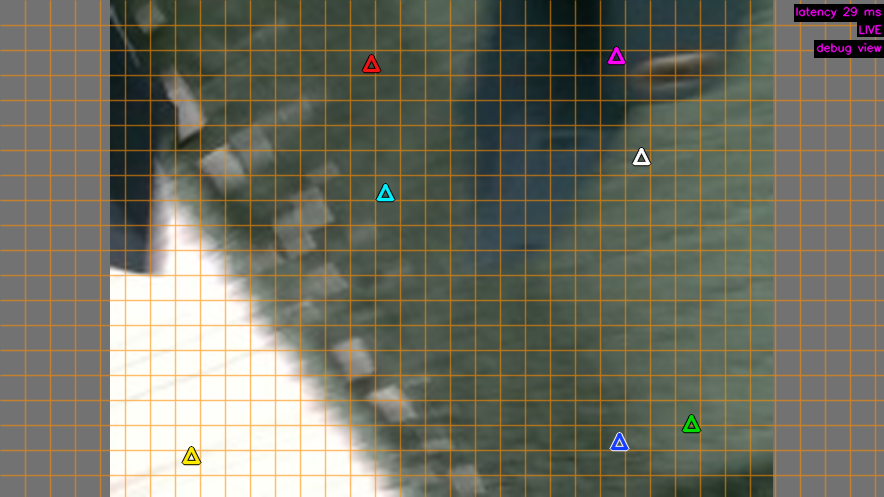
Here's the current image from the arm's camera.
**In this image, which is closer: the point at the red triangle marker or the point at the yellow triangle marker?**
point at the red triangle marker

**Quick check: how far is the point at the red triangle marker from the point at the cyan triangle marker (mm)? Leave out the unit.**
35

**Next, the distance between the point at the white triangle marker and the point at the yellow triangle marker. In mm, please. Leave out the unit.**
223

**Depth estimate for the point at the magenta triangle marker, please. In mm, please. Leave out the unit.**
66

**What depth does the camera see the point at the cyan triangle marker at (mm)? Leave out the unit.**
188

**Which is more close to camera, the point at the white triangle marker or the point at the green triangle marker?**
point at the white triangle marker

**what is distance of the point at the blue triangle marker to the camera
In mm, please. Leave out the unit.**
260

